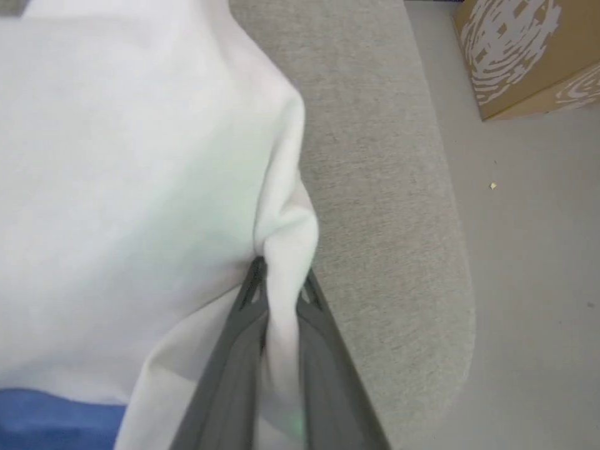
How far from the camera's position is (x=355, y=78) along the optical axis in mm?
174

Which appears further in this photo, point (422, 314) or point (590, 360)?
point (590, 360)

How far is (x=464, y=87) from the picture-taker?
65.8 centimetres

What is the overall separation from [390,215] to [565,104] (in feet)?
2.35

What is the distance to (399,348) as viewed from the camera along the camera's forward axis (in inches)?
6.23

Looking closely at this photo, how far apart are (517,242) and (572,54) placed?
0.35 m

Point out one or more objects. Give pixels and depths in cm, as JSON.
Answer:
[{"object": "brown cardboard box", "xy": [557, 50], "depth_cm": 48.4}, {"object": "grey floor", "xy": [570, 282], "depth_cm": 66.9}]

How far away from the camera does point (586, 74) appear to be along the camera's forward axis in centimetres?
47.9

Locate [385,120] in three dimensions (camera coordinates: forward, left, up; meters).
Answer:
(0.176, -0.048, 0.059)

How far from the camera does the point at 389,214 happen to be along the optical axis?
167 millimetres

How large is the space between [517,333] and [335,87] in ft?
2.14

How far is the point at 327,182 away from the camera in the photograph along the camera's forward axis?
0.515ft

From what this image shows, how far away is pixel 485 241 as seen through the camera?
62.2cm

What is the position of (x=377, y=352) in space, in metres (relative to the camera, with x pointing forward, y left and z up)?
(0.153, -0.038, -0.062)

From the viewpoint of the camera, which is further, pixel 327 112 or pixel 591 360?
pixel 591 360

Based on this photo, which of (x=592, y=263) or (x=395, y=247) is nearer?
(x=395, y=247)

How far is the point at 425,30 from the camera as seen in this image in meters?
0.66

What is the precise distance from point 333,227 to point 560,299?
740 mm
